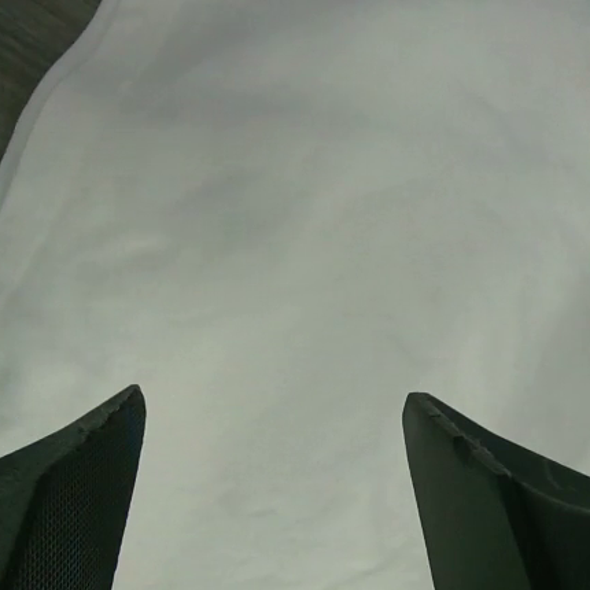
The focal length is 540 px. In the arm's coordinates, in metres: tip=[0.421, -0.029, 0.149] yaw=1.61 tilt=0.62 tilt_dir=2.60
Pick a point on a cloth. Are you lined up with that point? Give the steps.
Cloth: at (284, 216)
Going straight down, the gripper lands at: (182, 277)
Offset right in the image ≈ 0.053 m
Offset up in the image ≈ 0.027 m
Image right, in the arm's axes = (cos(yaw), sin(yaw)) = (cos(1.61), sin(1.61)) = (-0.039, 0.999)
Image up, in the arm's axes = (-sin(yaw), cos(yaw)) = (-0.999, -0.039)
Move = offset right * image right + offset up * image up = 0.053 * (-0.039, 0.999) + 0.027 * (-0.999, -0.039) = (-0.029, 0.052) m
Goal = tip + move = (0.421, -0.029) + (-0.029, 0.052) = (0.392, 0.023) m
Length of the move = sqrt((-0.029)^2 + 0.052^2) = 0.060 m
Lined up (within 0.02 m)? 0.060 >= 0.02, so no
